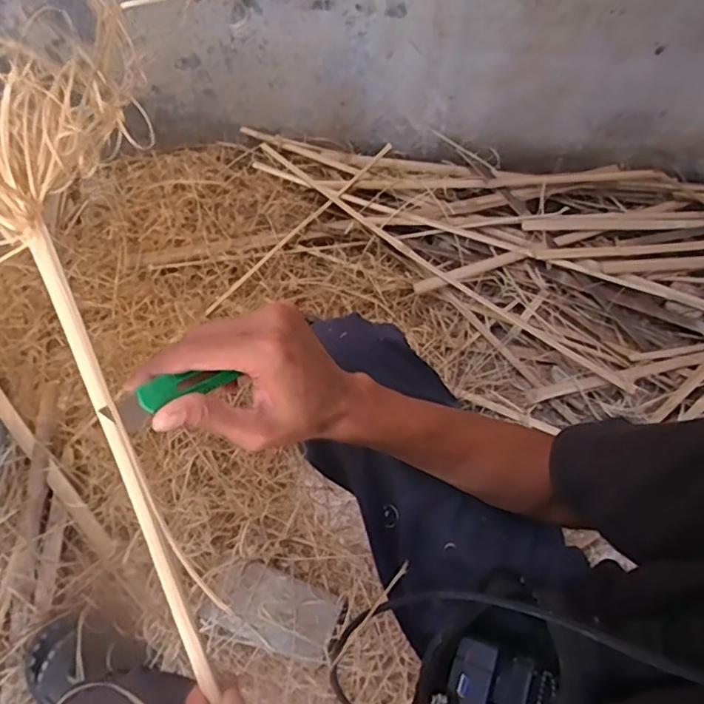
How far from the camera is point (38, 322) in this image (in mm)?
1113

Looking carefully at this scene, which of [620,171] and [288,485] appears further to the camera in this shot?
[620,171]

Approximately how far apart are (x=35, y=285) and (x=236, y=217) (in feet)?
1.396

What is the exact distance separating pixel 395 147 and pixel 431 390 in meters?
0.870

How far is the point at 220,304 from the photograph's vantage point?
1109 millimetres

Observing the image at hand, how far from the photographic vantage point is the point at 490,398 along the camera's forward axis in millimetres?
1051

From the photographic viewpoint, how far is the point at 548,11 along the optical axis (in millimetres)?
1015

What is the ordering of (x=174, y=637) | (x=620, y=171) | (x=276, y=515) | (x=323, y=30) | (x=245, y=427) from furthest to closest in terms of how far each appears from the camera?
(x=620, y=171), (x=323, y=30), (x=276, y=515), (x=174, y=637), (x=245, y=427)

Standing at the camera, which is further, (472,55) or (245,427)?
(472,55)

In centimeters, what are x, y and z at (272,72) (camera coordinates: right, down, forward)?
(-15.7, -55.3, 113.2)

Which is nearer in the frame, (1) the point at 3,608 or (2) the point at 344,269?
(1) the point at 3,608

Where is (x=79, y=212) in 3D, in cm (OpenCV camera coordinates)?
(-58.3, -29.8, 122.3)

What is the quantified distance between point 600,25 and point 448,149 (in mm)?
347

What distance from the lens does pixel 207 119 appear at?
1232 millimetres

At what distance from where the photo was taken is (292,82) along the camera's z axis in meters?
1.148

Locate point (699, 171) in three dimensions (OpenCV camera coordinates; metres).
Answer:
(0.788, -0.409, 1.298)

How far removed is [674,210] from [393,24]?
71.6cm

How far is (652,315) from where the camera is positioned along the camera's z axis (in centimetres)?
112.6

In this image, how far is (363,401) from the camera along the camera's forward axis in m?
0.407

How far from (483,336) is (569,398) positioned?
0.193 metres

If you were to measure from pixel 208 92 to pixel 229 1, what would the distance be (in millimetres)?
203

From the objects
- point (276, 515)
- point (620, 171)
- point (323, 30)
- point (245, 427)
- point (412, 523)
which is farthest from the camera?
point (620, 171)

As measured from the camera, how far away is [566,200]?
4.060 ft
